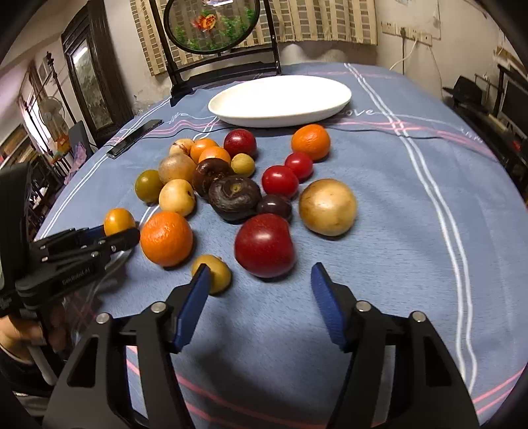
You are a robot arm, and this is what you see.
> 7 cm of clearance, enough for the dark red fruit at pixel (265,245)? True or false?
true
